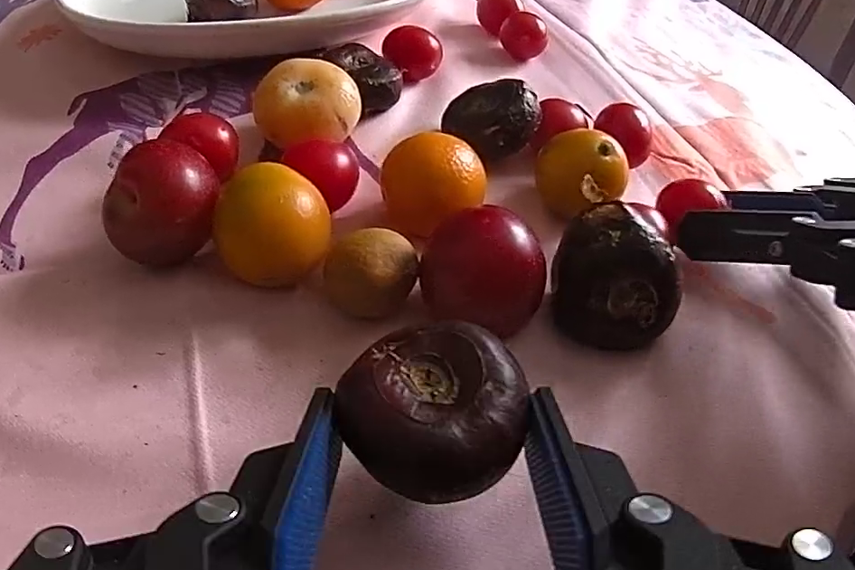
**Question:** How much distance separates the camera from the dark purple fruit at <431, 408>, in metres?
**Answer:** about 0.107 metres

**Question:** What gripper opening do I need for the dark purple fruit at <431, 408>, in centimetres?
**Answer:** about 3.9 centimetres

